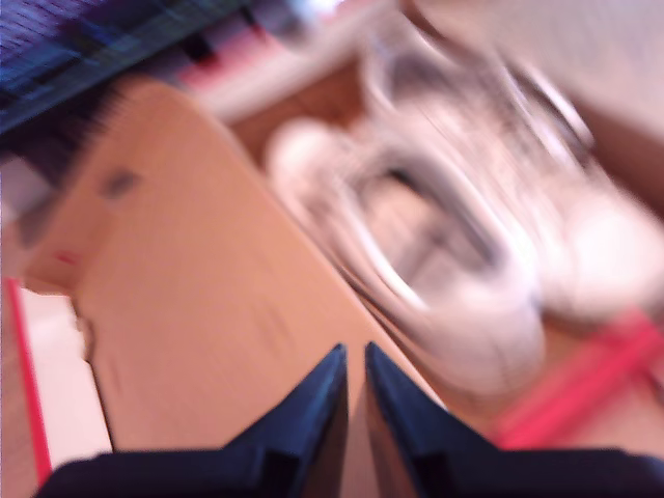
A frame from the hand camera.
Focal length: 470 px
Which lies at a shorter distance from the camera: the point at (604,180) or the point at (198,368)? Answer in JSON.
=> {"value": "point at (198,368)"}
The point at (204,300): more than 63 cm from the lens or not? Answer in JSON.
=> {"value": false}
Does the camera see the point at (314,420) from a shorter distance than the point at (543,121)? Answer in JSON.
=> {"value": true}
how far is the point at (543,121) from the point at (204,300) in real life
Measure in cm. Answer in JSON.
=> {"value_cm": 26.6}
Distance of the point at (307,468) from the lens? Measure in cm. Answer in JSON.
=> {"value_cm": 7.8}
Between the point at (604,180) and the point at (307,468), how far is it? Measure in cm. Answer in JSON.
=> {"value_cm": 33.0}
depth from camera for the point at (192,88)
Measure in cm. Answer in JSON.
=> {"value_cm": 37.1}
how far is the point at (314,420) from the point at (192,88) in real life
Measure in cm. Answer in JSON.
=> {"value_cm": 34.6}
